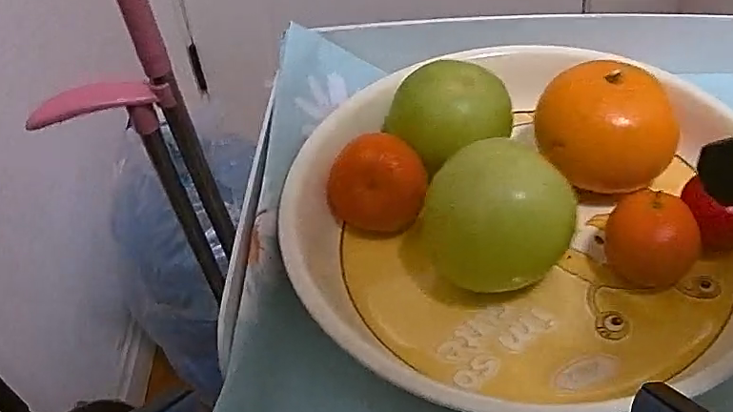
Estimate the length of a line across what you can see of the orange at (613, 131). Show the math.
Real span ≈ 5.8 cm
Edges: (558, 75), (657, 175)
Span in pixels = √((657 − 558)² + (175 − 75)²) = 141 px
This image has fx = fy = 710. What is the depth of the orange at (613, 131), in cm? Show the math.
Depth = focal length × real span / span in pixels = 710 × 5.8 / 141 = 29.2 cm
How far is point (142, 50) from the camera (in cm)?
46.1
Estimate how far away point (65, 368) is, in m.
0.931
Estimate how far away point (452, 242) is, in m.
0.247
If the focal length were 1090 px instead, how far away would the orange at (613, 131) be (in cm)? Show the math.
Depth = focal length × real span / span in pixels = 1090 × 5.8 / 141 = 44.8 cm
